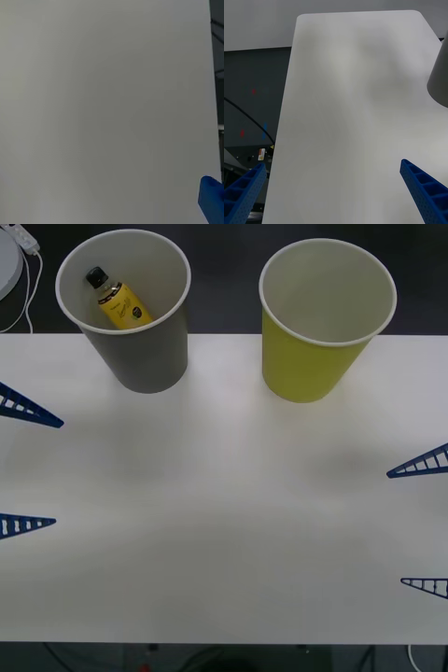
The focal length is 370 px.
(1) What depth does the camera see the spot at pixel (39, 0) at?
A. 518 millimeters B. 237 millimeters
Solution: A
(2) What depth does the camera see the spot at pixel (200, 16) at?
A. 992 millimeters B. 552 millimeters C. 1781 millimeters D. 3201 millimeters
Solution: B
(3) What depth does the camera see the spot at pixel (56, 159) at?
A. 762 millimeters B. 445 millimeters
Solution: B
(4) What depth does the camera see the spot at pixel (121, 71) at?
A. 856 millimeters B. 500 millimeters
Solution: B
(5) What depth does the camera see the spot at pixel (122, 161) at?
A. 764 millimeters B. 1271 millimeters C. 459 millimeters D. 276 millimeters
Solution: C
